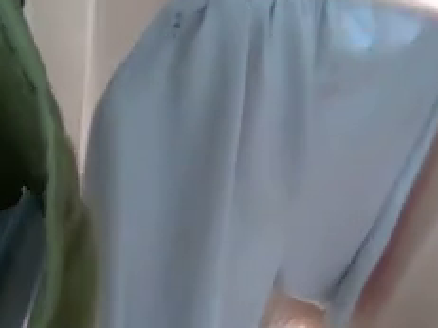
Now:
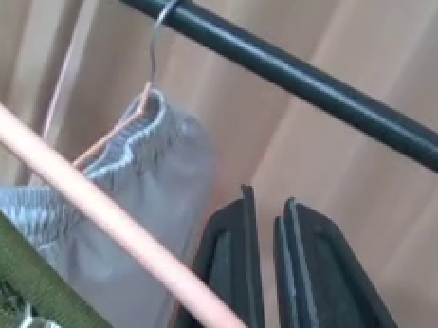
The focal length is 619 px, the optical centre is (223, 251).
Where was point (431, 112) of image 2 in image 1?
out of view
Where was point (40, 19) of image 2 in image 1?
out of view
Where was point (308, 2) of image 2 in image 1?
out of view
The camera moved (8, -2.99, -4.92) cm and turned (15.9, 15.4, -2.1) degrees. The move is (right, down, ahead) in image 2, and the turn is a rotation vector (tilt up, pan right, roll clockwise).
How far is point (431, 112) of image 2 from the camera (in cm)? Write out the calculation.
In image 1: out of view, so can't triangulate
Estimated depth ≈ 63.6 cm
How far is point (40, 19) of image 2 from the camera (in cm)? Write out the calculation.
In image 1: out of view, so can't triangulate
Estimated depth ≈ 72.4 cm
